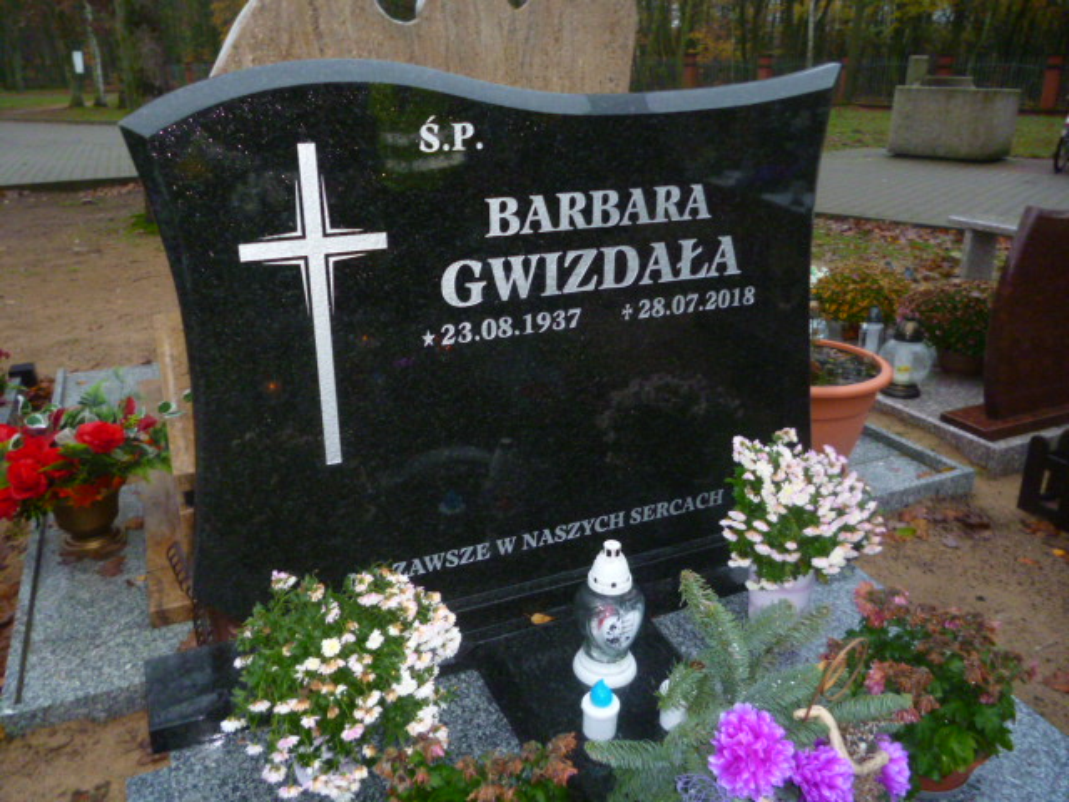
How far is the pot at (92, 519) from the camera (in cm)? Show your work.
Endpoints: (53, 518), (119, 502)
Real span ≈ 13.5 cm
Span in pixels = √((119 - 53)² + (518 - 502)²) = 68 px
Focal length ≈ 860 px
Depth = focal length · real span / span in pixels = 860 · 13.5 / 68 = 170.7 cm
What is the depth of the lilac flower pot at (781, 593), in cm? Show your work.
Endpoints: (747, 596), (812, 592)
Real span ≈ 10.8 cm
Span in pixels = √((812 - 747)² + (596 - 592)²) = 65 px
Depth = focal length · real span / span in pixels = 860 · 10.8 / 65 = 142.9 cm
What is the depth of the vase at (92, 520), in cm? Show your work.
Endpoints: (53, 518), (119, 502)
Real span ≈ 13.5 cm
Span in pixels = √((119 - 53)² + (518 - 502)²) = 68 px
Depth = focal length · real span / span in pixels = 860 · 13.5 / 68 = 170.7 cm
